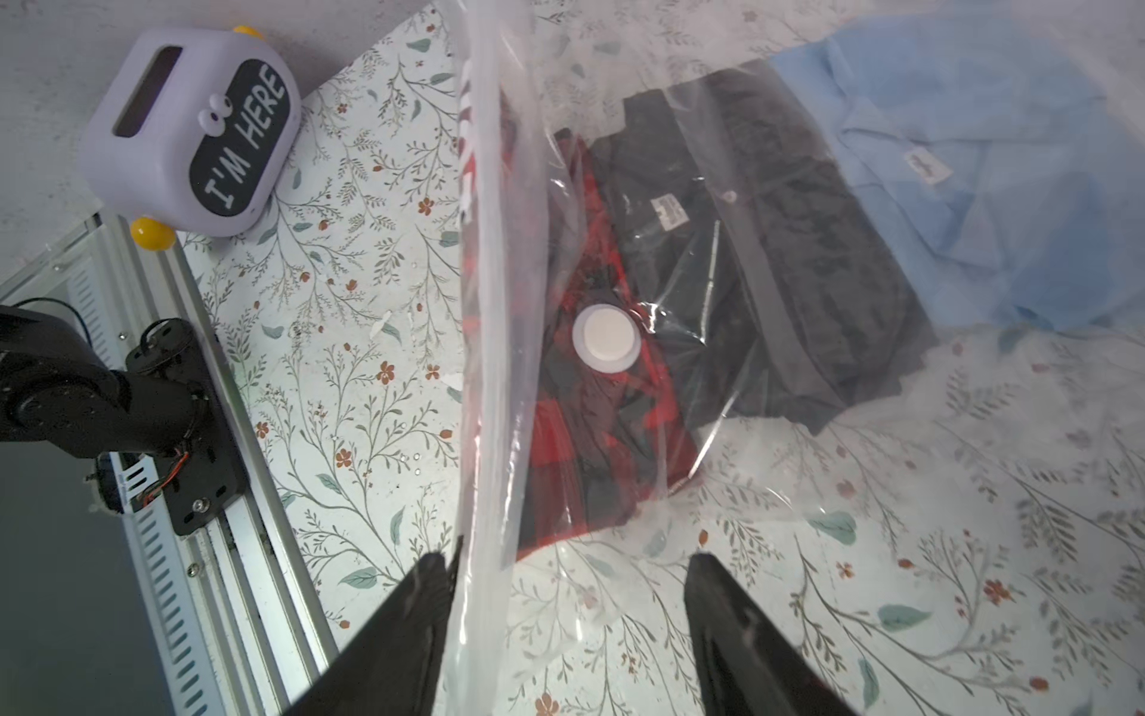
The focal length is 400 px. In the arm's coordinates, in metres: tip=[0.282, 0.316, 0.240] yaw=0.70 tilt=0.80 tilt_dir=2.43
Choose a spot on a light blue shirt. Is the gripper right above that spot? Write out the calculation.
Light blue shirt: at (1015, 242)
Spot straight below the gripper: (617, 522)
Offset right in the image ≈ 0.313 m
Offset up in the image ≈ 0.193 m
Image right, in the arm's axes = (cos(yaw), sin(yaw)) = (cos(0.70), sin(0.70)) = (0.765, 0.644)
Image up, in the arm's axes = (-sin(yaw), cos(yaw)) = (-0.644, 0.765)
Move = offset right × image right + offset up × image up = 0.313 × (0.765, 0.644) + 0.193 × (-0.644, 0.765) = (0.115, 0.349) m
Goal = tip + move = (0.282, 0.316) + (0.115, 0.349) = (0.397, 0.665) m
Distance to move = √(0.115² + 0.349²) = 0.367 m
Lined up (within 0.02 m)? 0.367 ≥ 0.02, so no
